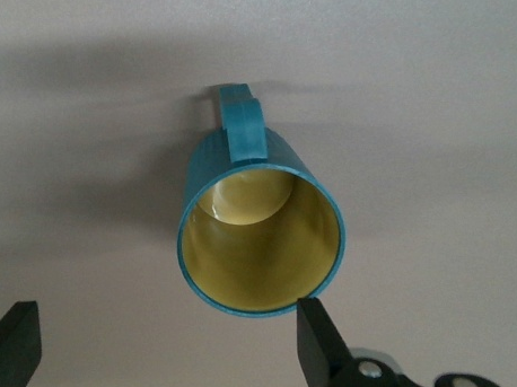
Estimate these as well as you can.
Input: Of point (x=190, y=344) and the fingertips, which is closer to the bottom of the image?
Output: Point (x=190, y=344) is closer to the bottom edge than the fingertips.
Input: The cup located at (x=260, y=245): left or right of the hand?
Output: Should be right.
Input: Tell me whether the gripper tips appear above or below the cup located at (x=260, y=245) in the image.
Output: The gripper tips appear below the cup located at (x=260, y=245) in the image.
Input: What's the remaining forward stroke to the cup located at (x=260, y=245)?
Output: Close to 114 mm.
